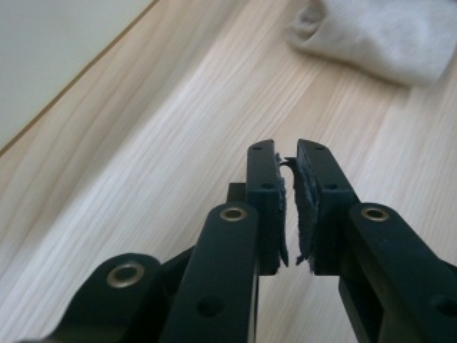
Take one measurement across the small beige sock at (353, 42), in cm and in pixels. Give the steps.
Actual size ≈ 9.0 cm
Opposite edges: (290, 42), (456, 42)
Apparent size = 456 - 290 = 166 px
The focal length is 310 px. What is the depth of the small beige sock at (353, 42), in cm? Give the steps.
Distance = focal length · actual size / apparent size = 310 · 9.0 / 166 = 16.8 cm
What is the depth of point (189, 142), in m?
0.160
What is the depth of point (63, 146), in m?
0.151
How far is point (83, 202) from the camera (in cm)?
14.4
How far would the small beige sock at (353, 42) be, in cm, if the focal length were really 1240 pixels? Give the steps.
Distance = focal length · actual size / apparent size = 1240 · 9.0 / 166 = 67.2 cm
